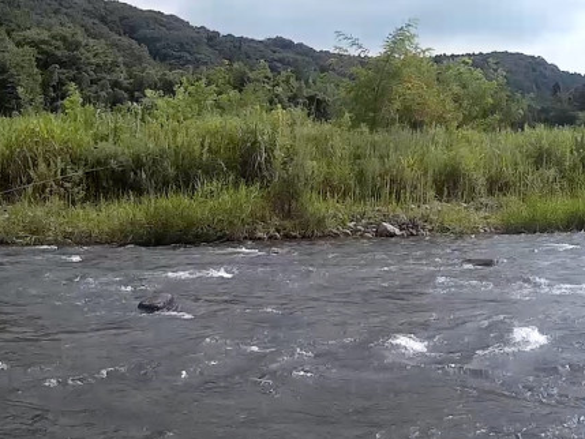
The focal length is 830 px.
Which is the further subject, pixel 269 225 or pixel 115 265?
pixel 269 225

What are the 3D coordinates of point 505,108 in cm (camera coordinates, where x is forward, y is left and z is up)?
(4190, -1088, 568)

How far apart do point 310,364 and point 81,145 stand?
13.0 metres

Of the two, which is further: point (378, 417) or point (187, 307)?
point (187, 307)

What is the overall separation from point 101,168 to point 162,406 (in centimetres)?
1276

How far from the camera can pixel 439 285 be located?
11712mm

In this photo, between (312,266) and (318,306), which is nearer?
(318,306)

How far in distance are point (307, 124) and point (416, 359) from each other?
580 inches

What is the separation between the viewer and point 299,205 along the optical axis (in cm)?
1774

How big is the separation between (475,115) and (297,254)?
23.9 m

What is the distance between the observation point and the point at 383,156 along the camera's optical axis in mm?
20710

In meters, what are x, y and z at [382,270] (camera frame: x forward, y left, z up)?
(13.17, -1.44, -0.81)

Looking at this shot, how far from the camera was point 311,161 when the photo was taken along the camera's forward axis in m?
19.1

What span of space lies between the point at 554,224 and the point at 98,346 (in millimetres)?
13127

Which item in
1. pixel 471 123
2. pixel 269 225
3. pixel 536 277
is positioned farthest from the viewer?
pixel 471 123

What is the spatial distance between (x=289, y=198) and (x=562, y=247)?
5.79 metres

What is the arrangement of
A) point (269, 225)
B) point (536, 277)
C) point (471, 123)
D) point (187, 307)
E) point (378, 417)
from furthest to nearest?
point (471, 123) > point (269, 225) > point (536, 277) > point (187, 307) > point (378, 417)

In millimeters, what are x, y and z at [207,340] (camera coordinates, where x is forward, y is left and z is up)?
(8558, 854, -1227)

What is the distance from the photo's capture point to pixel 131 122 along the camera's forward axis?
20.9 m

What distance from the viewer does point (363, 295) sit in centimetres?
1106

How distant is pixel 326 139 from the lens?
2089cm

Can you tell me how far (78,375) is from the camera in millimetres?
7393

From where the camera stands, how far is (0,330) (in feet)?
29.7
